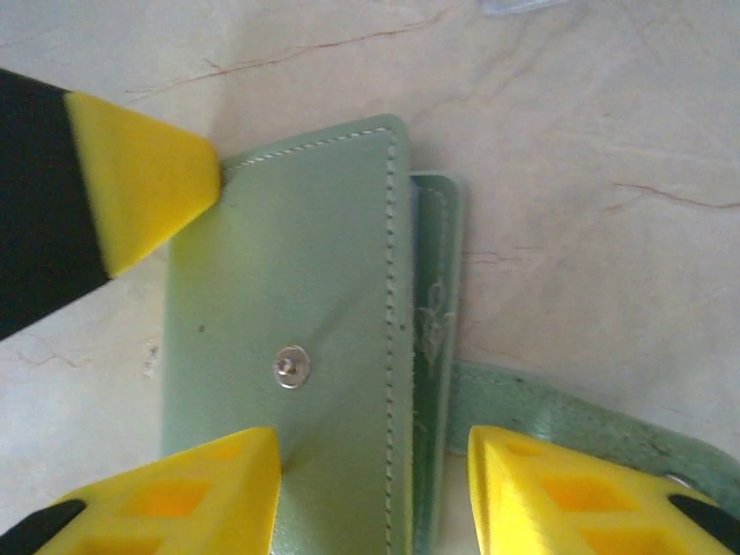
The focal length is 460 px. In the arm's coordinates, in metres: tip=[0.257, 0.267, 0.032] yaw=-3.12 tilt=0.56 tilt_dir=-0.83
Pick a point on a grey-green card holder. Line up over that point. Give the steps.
Grey-green card holder: at (300, 278)
Spot straight below the gripper: (371, 450)
Gap right in the image ~ -0.018 m
Gap up in the image ~ 0.034 m
Image right, in the arm's axes = (cos(yaw), sin(yaw)) = (cos(-3.12), sin(-3.12)) = (-1.000, -0.022)
Image up, in the arm's axes = (-sin(yaw), cos(yaw)) = (0.022, -1.000)
Move = gap right * image right + gap up * image up = -0.018 * (-1.000, -0.022) + 0.034 * (0.022, -1.000) = (0.019, -0.034) m
New position = tip + move = (0.257, 0.267) + (0.019, -0.034) = (0.276, 0.233) m
Distance to move = sqrt(0.019**2 + (-0.034)**2) = 0.039 m
Lined up to begin with (within 0.02 m)? 0.039 >= 0.02, so no
